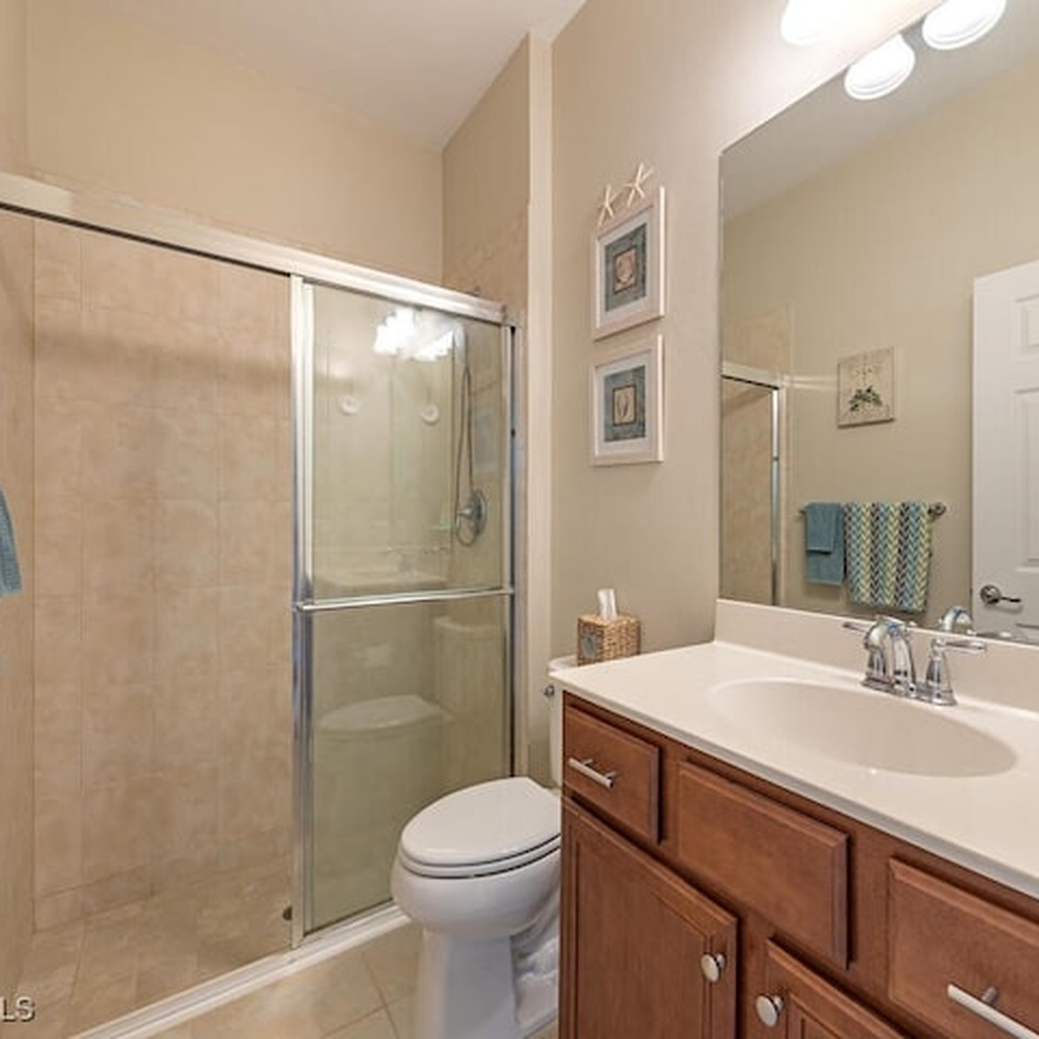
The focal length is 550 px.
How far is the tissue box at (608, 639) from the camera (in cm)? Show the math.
Opposite edges: (576, 639), (641, 639)
Real span ≈ 17.9 cm
Span in the image = 641 - 576 = 65 px
Distance = focal length × real span / span in the image = 550 × 17.9 / 65 = 151.5 cm
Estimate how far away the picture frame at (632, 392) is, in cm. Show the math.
Opposite edges: (629, 349), (628, 464)
Real span ≈ 32.8 cm
Span in the image = √((629 - 628)² + (464 - 349)²) = 115 px
Distance = focal length × real span / span in the image = 550 × 32.8 / 115 = 156.9 cm
